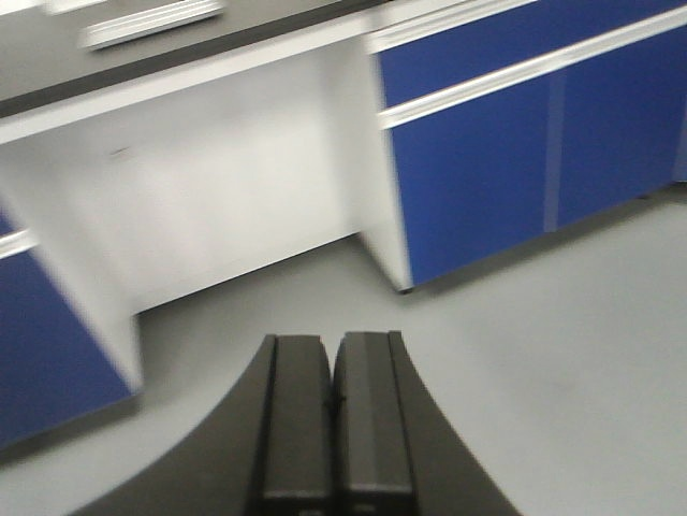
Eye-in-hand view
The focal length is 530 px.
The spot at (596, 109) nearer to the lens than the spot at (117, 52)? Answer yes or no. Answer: no
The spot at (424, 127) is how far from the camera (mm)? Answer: ~1021 mm
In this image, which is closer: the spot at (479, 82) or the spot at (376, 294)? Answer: the spot at (479, 82)
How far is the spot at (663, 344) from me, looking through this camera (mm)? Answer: ~1089 mm
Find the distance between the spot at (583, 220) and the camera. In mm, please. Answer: ~1392 mm
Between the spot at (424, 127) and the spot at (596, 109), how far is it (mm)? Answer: ~410 mm
